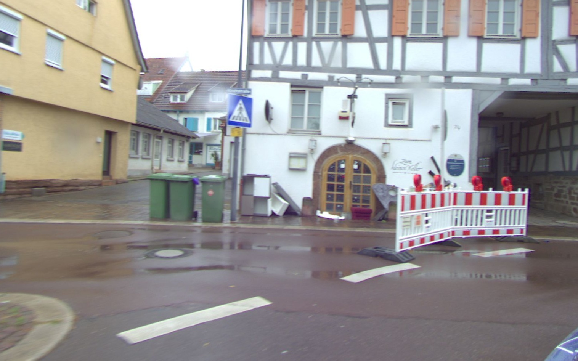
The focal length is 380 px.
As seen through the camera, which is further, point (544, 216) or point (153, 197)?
point (544, 216)

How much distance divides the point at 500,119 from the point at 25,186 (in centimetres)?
1841

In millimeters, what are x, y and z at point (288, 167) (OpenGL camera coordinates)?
(-45, 383, -11220)

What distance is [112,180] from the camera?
17124mm

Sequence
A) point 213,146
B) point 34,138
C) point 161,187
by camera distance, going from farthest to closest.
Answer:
point 213,146, point 34,138, point 161,187

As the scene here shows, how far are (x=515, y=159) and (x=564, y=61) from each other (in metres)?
6.23

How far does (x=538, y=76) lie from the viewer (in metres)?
10.7

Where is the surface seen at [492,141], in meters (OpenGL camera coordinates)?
(9.57, 1.79, -18.42)

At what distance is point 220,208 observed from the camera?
11.1 m

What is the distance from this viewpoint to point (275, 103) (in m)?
11.2

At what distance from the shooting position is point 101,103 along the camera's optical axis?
1563 cm

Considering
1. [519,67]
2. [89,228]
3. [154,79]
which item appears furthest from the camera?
[154,79]

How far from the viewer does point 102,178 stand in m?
16.8

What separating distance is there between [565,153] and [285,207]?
960cm

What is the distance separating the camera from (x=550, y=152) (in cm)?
1381

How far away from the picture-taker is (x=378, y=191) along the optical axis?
10947 millimetres

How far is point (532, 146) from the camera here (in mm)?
14886

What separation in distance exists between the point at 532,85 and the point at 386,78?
154 inches

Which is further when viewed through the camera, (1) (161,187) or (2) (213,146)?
(2) (213,146)

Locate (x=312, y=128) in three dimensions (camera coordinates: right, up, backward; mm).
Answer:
(688, 1500, -11294)

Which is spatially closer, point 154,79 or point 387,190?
point 387,190

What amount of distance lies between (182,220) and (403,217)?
500 centimetres

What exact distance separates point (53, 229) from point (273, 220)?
4.77 meters
